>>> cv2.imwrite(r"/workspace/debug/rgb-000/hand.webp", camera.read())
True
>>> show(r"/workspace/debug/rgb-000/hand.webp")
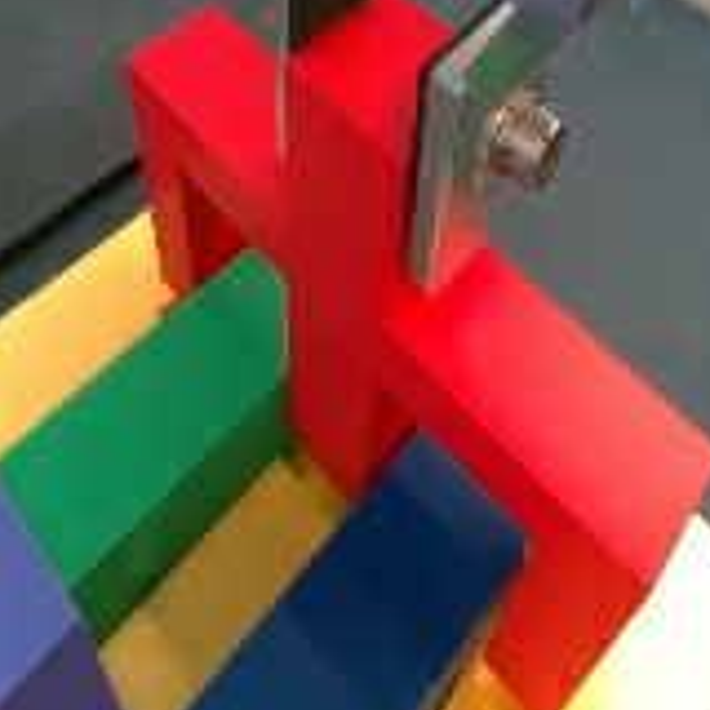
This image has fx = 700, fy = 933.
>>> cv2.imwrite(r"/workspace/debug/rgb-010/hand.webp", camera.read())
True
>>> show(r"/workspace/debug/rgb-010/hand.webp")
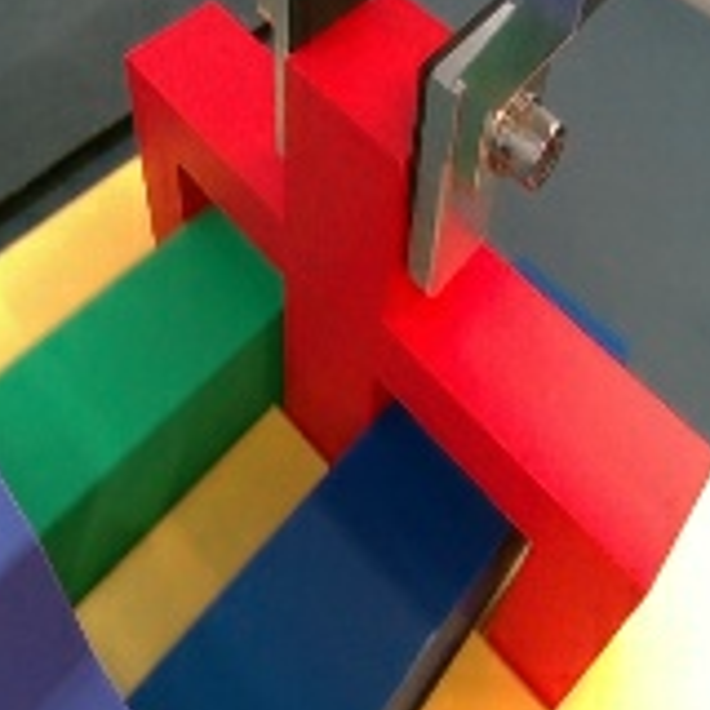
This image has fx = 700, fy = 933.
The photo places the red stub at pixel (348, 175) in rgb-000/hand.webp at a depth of thirteen centimetres.
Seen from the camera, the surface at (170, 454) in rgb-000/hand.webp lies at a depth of eighteen centimetres.
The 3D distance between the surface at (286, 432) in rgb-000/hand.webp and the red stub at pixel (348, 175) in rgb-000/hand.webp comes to nine centimetres.
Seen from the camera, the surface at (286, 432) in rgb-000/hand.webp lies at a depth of twenty-one centimetres.
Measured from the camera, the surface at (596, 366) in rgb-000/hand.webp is fifteen centimetres away.
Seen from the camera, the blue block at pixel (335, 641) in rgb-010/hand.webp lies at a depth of fourteen centimetres.
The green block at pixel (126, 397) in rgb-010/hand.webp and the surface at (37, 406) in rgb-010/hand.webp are two centimetres apart.
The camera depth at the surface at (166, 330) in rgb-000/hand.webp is twenty centimetres.
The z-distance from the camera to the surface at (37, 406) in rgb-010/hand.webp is seventeen centimetres.
